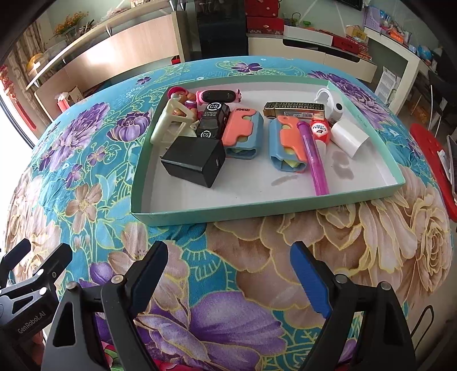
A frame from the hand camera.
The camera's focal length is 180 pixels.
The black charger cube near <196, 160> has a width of 6 centimetres.
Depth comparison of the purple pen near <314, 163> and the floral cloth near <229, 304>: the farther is the purple pen.
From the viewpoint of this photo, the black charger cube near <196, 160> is 15 centimetres away.
